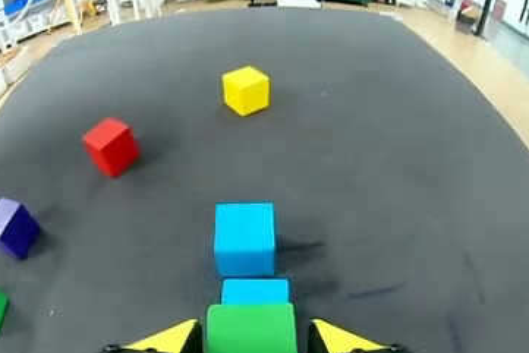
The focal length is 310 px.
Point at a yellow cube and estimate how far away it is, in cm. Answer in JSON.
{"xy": [248, 90], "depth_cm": 24.6}
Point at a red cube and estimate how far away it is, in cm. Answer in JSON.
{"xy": [112, 145], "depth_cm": 20.4}
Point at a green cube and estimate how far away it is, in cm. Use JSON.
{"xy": [251, 339], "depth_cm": 9.1}
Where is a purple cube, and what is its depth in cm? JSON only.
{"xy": [10, 223], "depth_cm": 15.7}
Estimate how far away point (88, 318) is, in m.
0.152
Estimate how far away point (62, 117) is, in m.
0.273
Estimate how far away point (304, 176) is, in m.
0.219
